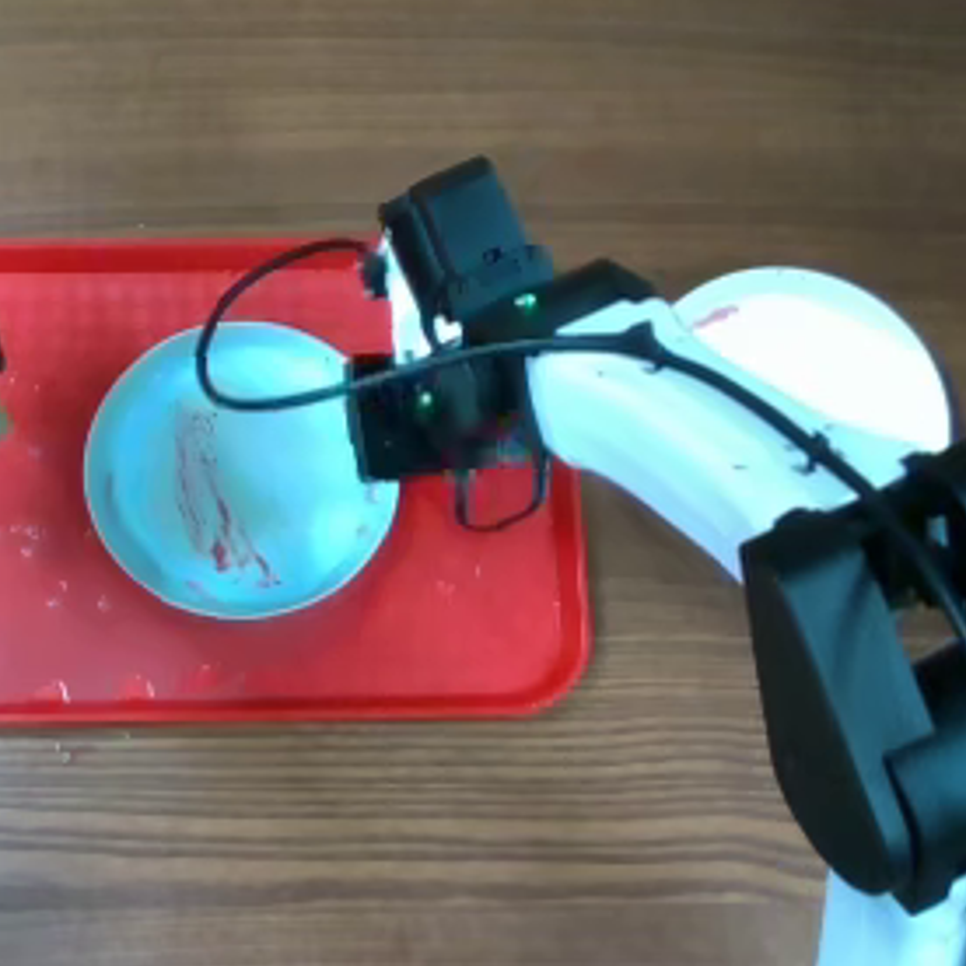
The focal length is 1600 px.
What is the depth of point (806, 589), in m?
0.485
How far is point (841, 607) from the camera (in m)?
0.488
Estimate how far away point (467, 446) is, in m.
0.813
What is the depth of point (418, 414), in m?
0.827
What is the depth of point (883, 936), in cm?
56.8
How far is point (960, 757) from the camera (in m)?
0.497
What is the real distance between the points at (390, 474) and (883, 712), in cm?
38.1
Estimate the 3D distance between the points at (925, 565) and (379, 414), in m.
0.358
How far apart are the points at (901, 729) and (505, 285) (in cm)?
31.3
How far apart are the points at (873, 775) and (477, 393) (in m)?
0.257
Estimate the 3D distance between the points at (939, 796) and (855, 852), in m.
0.034
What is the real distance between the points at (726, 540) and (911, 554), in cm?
6.2
